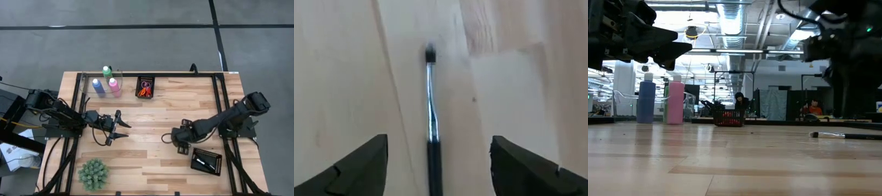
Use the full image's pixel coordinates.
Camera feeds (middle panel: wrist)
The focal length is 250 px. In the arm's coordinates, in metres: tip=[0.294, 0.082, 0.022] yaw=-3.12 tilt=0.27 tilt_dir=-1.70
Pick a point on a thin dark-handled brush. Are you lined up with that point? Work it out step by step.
Thin dark-handled brush: at (431, 117)
Where the gripper would land: (429, 129)
Gap right in the picture ≈ 0.001 m
Gap up in the picture ≈ 0.007 m
Picture right, in the arm's axes = (cos(yaw), sin(yaw)) = (cos(-3.12), sin(-3.12)) = (-1.000, -0.022)
Picture up, in the arm's axes = (-sin(yaw), cos(yaw)) = (0.022, -1.000)
Move = gap right × picture right + gap up × picture up = 0.001 × (-1.000, -0.022) + 0.007 × (0.022, -1.000) = (-0.001, -0.007) m
Target = tip + move = (0.294, 0.082) + (-0.001, -0.007) = (0.293, 0.075) m
Distance to move = √((-0.001)² + (-0.007)²) = 0.007 m
Lined up (within 0.02 m)? 0.007 < 0.02, so yes
